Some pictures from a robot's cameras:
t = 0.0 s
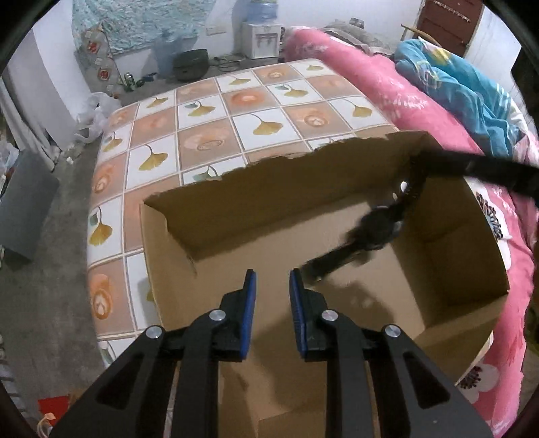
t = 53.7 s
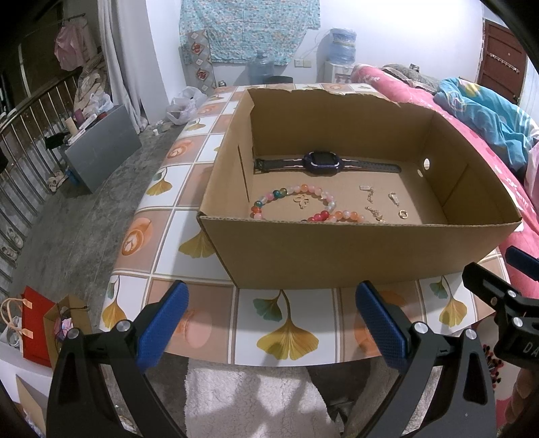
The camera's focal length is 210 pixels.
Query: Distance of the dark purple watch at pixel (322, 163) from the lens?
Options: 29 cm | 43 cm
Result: 29 cm
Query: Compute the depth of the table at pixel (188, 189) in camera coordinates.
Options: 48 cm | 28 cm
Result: 28 cm
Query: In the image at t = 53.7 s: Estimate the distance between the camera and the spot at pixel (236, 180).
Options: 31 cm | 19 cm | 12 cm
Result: 19 cm
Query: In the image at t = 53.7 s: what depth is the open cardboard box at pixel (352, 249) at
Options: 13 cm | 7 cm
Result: 13 cm
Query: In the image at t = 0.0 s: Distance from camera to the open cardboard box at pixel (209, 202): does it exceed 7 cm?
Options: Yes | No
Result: Yes
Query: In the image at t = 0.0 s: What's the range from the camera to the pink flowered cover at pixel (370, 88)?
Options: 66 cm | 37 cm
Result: 37 cm
